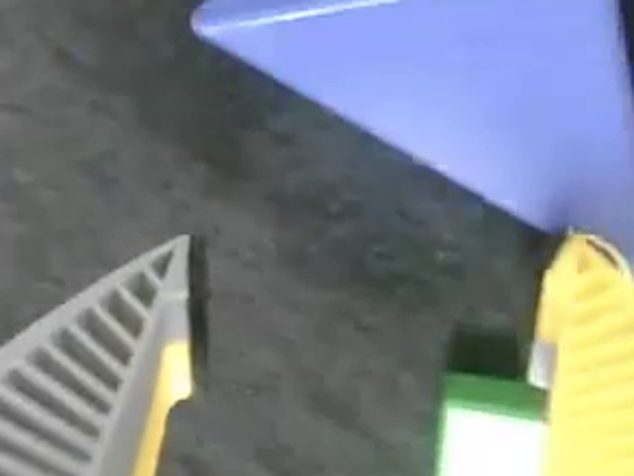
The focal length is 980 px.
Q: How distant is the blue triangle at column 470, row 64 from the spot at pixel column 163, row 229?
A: roughly 4.6cm
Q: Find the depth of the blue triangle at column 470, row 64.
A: I'd say 11.5cm.
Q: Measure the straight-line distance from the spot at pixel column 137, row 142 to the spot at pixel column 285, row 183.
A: Somewhere around 2.0cm.
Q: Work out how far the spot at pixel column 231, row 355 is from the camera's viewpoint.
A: Around 13.8cm.
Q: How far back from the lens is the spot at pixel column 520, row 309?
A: It's roughly 12.9cm from the lens.
